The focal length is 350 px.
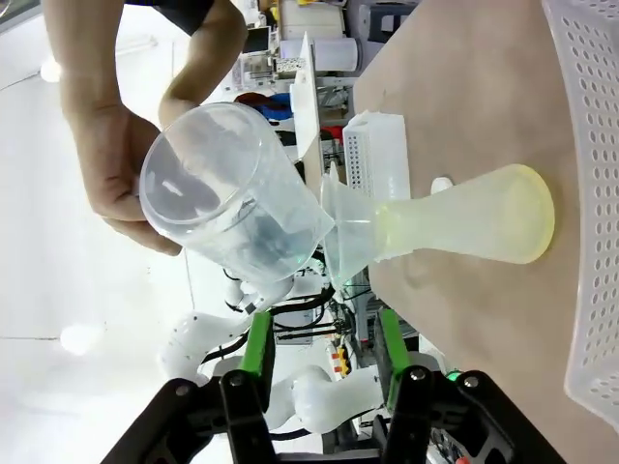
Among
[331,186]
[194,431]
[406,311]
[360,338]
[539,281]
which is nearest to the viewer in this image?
[194,431]

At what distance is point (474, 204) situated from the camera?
28.6cm

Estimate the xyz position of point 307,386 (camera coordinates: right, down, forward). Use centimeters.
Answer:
(-0.9, 35.6, 78.3)

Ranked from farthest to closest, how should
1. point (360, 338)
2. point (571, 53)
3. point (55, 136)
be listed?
point (55, 136), point (360, 338), point (571, 53)

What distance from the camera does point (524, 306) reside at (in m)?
0.34

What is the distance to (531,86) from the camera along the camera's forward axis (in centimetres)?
28.4

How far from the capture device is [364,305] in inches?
72.59

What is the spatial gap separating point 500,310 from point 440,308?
174 mm

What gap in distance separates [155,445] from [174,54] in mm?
4722

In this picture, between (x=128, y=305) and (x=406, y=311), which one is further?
(x=128, y=305)

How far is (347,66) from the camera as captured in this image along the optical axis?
2.94 metres

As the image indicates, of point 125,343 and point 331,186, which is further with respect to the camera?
point 125,343

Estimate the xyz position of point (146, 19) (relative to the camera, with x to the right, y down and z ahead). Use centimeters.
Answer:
(-201.7, -266.4, 339.8)

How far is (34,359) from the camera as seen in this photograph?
3.68 metres

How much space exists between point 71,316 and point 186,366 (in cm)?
437.1

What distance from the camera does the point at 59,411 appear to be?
3.19m

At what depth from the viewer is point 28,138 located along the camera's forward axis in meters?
3.43

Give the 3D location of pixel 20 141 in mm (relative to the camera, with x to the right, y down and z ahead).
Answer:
(-3862, -1264, 3397)

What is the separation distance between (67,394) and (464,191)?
16.597ft

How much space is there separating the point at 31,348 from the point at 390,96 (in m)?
5.44

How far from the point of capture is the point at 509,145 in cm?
34.1

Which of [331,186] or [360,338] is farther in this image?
[360,338]

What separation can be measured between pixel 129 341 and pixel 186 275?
127.3cm
